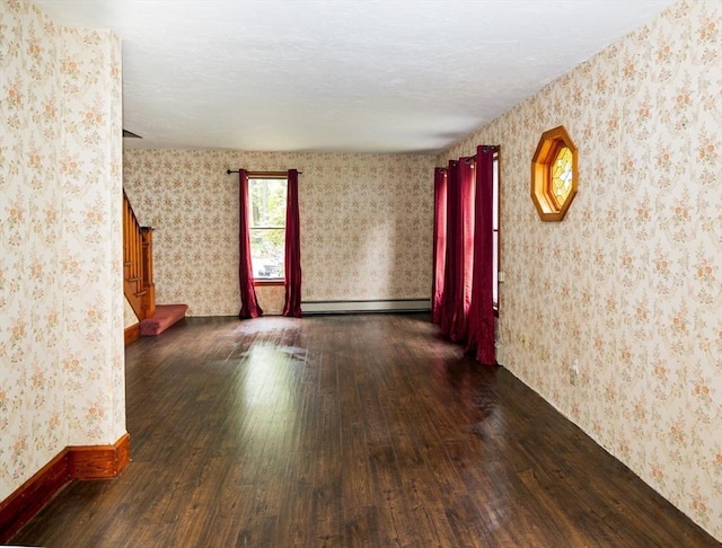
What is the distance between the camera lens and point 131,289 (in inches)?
269

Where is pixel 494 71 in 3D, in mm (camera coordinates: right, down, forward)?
(1001, -1516, 3955)

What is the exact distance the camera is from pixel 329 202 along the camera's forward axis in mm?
8633

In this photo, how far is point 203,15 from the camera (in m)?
2.90

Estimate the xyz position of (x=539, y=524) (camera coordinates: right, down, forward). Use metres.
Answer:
(0.85, 1.19, 2.51)

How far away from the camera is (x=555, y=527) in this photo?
2.49m

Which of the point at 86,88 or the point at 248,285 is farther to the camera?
the point at 248,285

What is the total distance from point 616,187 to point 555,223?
91 centimetres

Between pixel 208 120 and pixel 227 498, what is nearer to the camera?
pixel 227 498

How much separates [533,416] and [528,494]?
125 cm

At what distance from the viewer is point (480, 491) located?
2842 millimetres

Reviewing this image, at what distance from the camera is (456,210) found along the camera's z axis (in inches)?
266

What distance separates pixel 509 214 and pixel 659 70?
8.19ft

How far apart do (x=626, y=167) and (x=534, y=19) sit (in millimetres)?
1031

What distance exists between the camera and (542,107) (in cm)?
445

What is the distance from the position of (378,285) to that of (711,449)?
657 cm

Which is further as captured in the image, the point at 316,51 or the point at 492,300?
the point at 492,300

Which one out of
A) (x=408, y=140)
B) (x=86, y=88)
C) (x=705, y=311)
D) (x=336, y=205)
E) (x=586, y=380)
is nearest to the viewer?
(x=705, y=311)

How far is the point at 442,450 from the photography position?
3.36 m

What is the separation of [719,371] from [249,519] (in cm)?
230

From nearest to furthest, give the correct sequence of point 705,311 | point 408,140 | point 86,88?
1. point 705,311
2. point 86,88
3. point 408,140

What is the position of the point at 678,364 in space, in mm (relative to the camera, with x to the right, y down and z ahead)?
(1613, 461, 2684)

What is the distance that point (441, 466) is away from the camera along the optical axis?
3137mm
